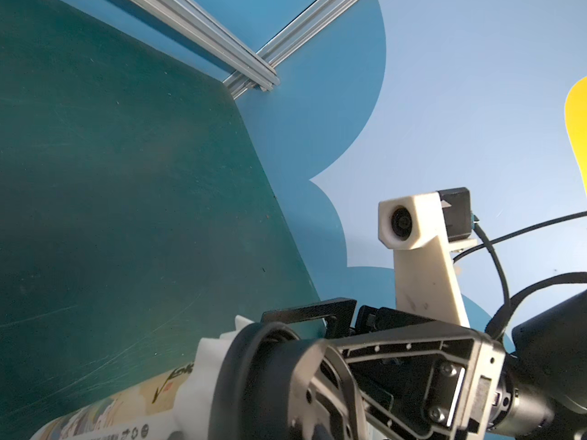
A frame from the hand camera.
[request] Kindly provide the distance between the leak-proof paper at [208, 357] and the green table at [5, 177]. (Unit: centimeters) Answer in JSON.
[reply] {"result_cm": 19.4}
[request] Kindly provide the distance between the spot at pixel [440, 45] and the milk tea cup at [99, 437]. (Unit: centimeters) Answer in JSON.
[reply] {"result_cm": 66.2}
[request] Kindly provide the distance between the spot at pixel [178, 135] and the spot at pixel [32, 283]. (Unit: centimeters) Answer in JSON.
[reply] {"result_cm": 24.4}
[request] Kindly provide the distance between the spot at pixel [67, 60] and the spot at pixel [89, 389]. (Unit: centimeters) Answer in JSON.
[reply] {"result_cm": 26.1}
[request] Kindly provide the distance between the spot at pixel [162, 317] and the spot at pixel [390, 166]. (Unit: centimeters) Answer in JSON.
[reply] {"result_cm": 50.3}
[request] How far does the camera sit from the spot at pixel [440, 45] (centimeters)? Answer in JSON.
[reply] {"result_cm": 57.5}
[request] Can you tell how far the spot at pixel [67, 60] is from the camera (centimeters)? Answer in JSON.
[reply] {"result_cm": 25.9}
